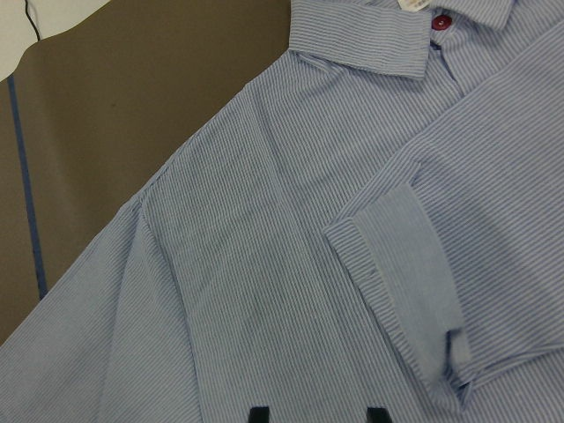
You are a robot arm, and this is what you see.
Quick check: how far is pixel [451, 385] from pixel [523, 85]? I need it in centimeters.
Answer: 18.5 centimeters
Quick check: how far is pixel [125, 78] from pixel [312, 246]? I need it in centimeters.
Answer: 24.6 centimeters
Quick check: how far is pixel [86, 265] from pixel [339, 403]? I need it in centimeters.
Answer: 24.1 centimeters
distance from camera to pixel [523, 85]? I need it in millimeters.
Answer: 252 millimeters
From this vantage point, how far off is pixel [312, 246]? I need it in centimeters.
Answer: 28.2 centimeters
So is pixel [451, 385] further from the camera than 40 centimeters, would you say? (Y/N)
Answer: N
